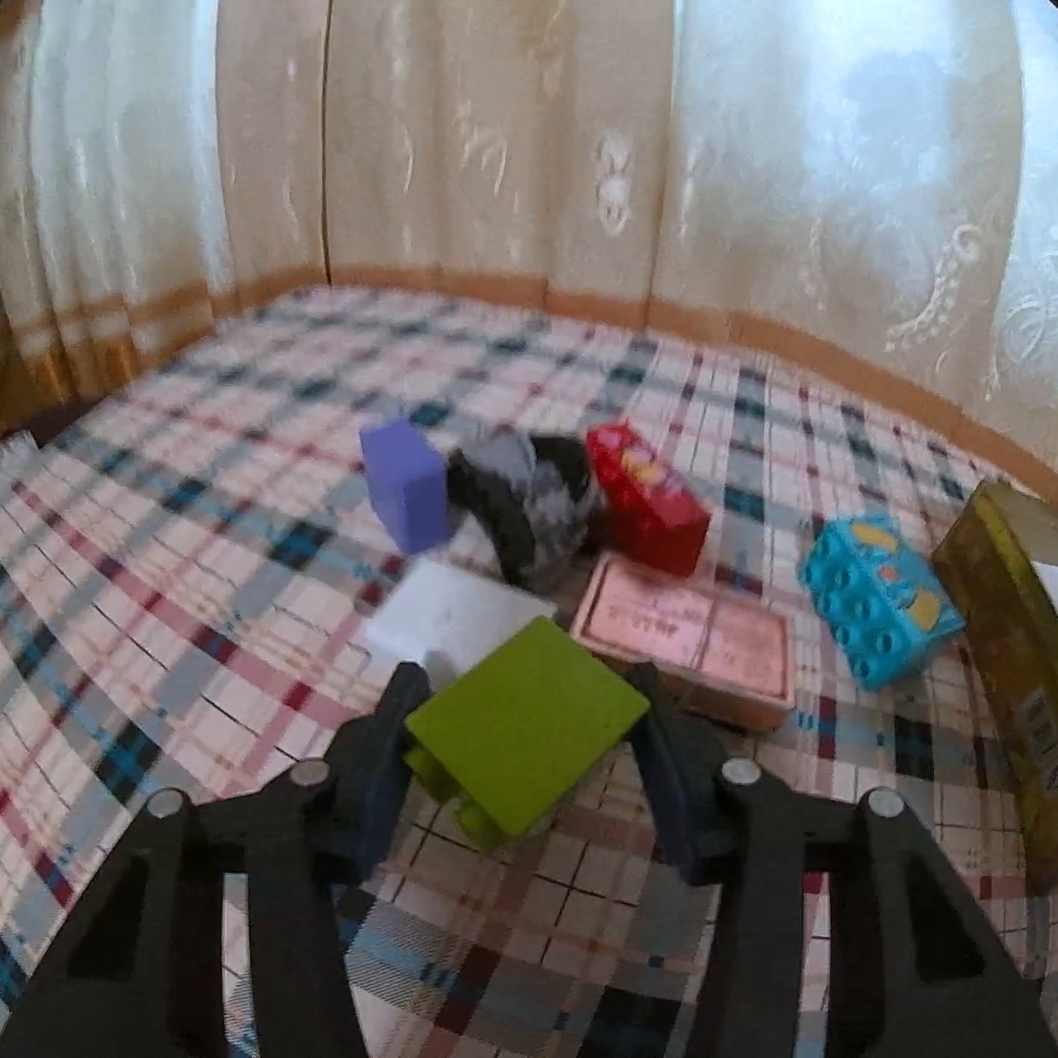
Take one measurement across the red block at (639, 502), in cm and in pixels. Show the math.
True span ~ 3.3 cm
Endpoints: (608, 532), (673, 471)
Apparent span = sqrt((673 - 608)**2 + (532 - 471)**2) = 89 px
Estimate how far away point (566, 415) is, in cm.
27.2
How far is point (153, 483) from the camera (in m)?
0.214
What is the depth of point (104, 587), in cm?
16.3
